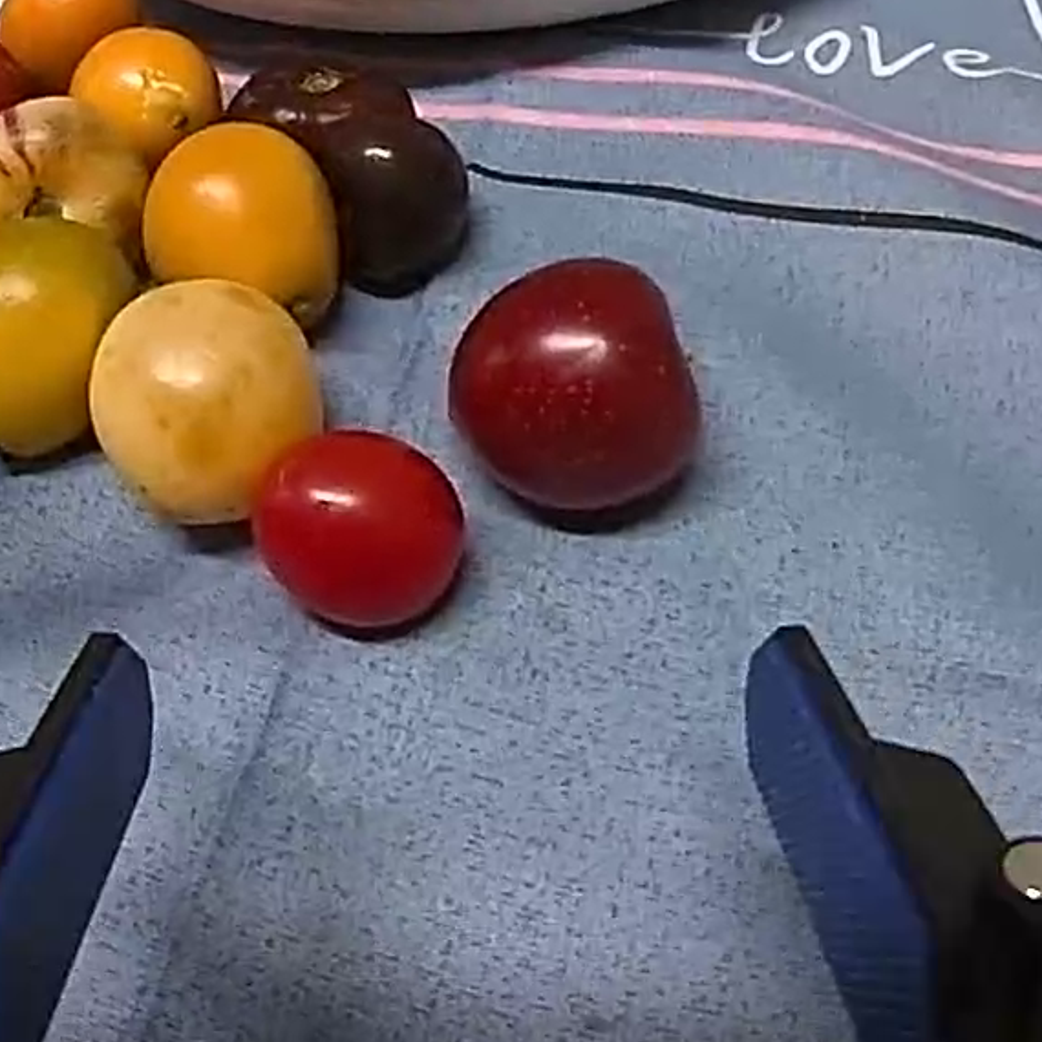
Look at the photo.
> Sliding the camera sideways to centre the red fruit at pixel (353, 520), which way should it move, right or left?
Left.
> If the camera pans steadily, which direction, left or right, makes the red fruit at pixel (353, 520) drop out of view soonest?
Right.
